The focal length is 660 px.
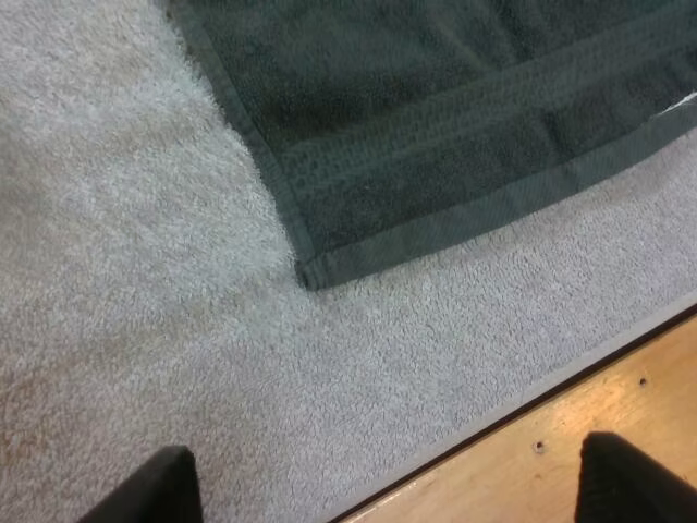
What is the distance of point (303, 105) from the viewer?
0.30 m

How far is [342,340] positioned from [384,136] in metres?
0.10

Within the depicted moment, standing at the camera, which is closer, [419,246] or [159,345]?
[159,345]

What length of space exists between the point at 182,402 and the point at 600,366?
20.6 cm

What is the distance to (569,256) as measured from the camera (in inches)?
13.36

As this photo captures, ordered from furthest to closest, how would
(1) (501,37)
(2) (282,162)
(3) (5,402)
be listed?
(1) (501,37) > (2) (282,162) > (3) (5,402)

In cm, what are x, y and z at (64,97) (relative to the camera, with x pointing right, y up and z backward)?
(-11.8, 7.0, -26.5)

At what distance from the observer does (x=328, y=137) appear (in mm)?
300

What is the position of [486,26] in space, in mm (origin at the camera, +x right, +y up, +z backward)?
(61, 123, -332)

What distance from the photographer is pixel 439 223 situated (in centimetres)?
31.5

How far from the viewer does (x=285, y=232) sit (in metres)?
0.29

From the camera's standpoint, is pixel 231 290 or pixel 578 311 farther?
pixel 578 311

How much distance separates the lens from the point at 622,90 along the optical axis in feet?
1.17

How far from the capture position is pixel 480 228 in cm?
32.3

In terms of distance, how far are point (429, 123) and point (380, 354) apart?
0.11 metres

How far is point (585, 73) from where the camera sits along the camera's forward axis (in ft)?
1.15

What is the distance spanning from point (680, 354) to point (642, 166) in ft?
0.34

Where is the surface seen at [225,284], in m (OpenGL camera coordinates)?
(-0.058, -0.005, -0.281)

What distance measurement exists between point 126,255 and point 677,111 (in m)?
0.30

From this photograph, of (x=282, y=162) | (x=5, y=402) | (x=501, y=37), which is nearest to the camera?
(x=5, y=402)

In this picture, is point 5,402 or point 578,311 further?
point 578,311

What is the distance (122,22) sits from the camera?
0.898 feet

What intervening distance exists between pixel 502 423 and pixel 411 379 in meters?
0.05
